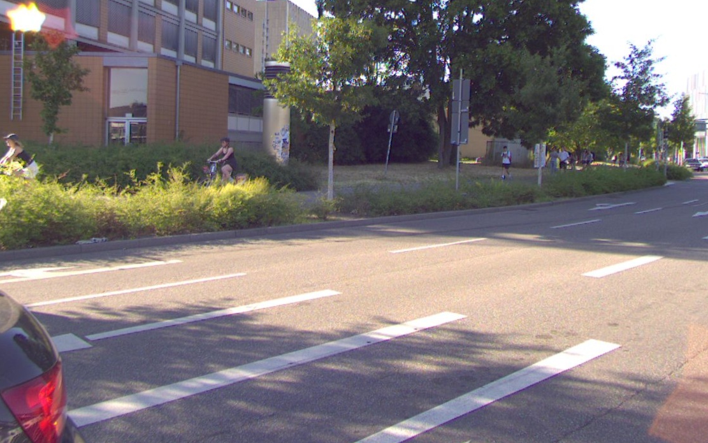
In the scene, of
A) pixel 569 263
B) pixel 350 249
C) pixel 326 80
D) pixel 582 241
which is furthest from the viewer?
pixel 326 80

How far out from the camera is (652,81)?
32137mm

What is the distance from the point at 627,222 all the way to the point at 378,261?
8.73 metres

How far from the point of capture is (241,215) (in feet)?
39.3

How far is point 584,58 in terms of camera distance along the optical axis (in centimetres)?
3502

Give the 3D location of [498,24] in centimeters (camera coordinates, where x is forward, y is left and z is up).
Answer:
(3205, -730, 961)

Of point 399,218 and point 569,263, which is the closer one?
point 569,263

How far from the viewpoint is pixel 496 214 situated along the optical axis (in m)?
17.3

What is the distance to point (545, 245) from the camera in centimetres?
1131

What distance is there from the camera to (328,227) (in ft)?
43.7

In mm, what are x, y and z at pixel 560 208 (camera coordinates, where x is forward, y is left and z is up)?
(19671, -6135, 429)

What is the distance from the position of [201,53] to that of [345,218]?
4374 cm

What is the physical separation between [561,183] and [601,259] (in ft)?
50.5

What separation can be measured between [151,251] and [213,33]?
49427 mm

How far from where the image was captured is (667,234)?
42.5ft

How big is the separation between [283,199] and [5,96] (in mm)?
19941

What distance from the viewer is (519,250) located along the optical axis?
10557mm

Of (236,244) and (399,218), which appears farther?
(399,218)

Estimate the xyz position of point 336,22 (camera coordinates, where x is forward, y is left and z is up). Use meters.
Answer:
(13.69, 0.39, 4.23)

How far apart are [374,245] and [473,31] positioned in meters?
24.9

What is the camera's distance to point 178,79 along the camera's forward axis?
88.2 feet

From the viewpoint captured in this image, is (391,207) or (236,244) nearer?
(236,244)

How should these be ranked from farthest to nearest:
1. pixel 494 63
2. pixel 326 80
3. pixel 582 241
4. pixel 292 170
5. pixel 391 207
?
1. pixel 494 63
2. pixel 292 170
3. pixel 391 207
4. pixel 326 80
5. pixel 582 241
